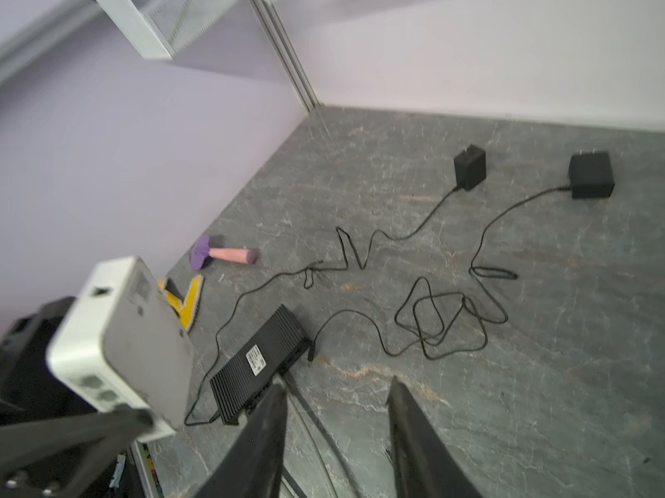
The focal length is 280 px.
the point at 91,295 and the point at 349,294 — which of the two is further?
the point at 349,294

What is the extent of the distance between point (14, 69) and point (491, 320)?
0.731 meters

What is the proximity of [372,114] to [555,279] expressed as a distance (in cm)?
47.3

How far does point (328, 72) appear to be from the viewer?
669 millimetres

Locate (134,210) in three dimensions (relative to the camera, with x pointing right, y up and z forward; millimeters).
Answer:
(-425, 78, 605)

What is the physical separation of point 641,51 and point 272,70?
676 millimetres

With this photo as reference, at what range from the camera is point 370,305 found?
38.3 centimetres

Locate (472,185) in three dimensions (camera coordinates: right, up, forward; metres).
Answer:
(0.205, 0.087, 0.404)

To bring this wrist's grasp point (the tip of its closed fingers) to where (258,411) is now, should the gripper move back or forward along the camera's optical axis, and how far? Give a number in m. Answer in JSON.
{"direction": "back", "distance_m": 0.017}

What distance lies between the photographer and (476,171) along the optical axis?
38.7cm

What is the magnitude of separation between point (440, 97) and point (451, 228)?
0.918 feet

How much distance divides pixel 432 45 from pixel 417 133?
134mm

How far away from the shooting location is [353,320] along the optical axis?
1.256ft

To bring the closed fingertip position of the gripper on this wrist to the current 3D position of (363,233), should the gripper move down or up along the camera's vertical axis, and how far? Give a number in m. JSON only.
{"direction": "up", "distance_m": 0.071}

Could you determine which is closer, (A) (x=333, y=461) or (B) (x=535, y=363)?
(B) (x=535, y=363)

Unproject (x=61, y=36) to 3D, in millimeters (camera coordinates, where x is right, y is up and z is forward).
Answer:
(-424, 311, 434)

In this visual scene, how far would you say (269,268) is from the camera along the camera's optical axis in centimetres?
50.5

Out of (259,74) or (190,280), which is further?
(259,74)

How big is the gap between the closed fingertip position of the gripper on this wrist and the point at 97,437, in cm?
15.2

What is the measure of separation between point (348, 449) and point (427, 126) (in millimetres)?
498

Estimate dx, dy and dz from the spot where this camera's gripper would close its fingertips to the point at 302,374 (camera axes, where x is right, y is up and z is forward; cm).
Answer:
(-4.0, -10.8, 27.9)

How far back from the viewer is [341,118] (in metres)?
0.669

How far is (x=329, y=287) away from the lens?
1.404 feet

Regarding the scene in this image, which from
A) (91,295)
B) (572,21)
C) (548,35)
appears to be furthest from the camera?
(548,35)

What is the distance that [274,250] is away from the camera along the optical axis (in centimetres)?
52.6

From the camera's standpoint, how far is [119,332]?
154mm

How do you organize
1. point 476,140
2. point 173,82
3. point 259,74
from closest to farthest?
point 476,140
point 173,82
point 259,74
